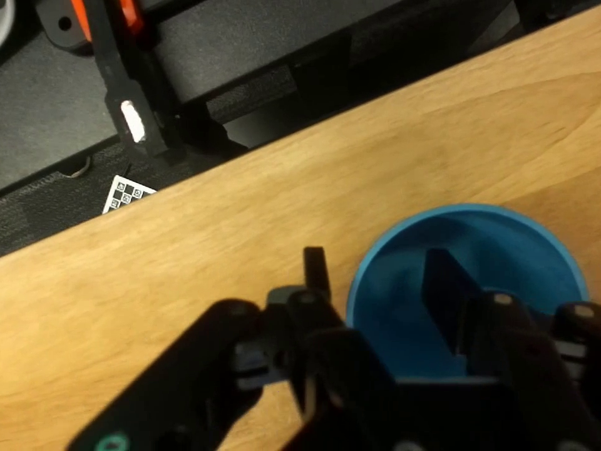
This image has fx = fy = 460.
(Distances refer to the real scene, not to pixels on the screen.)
Work out how far the spot at (x=241, y=196) is from the spot at (x=494, y=288). Tell me briefly.
Roughly 5.1 inches.

Is it the case that the spot at (x=426, y=296) lies farther from the camera than the black clamp seen at (x=133, y=118)?
no

The spot at (x=353, y=118) — depth? Tell me briefly.
Estimated at 9.1 inches.

What depth would a depth sensor at the camera report for the spot at (x=379, y=292)? Answer in a sentence.
I'd say 9.0 inches.

depth of the spot at (x=241, y=196)
Tell me briefly.
Maybe 9.5 inches.

Let me know whether the spot at (x=98, y=240) is farther from the camera than 4 inches.
yes

How far away does the spot at (x=494, y=288) sit from the point where this was shot? Answer in a sentence.
The spot at (x=494, y=288) sits about 8.4 inches away.

Taking 5 inches as the threshold, is the spot at (x=124, y=258) beyond it from the camera?
yes

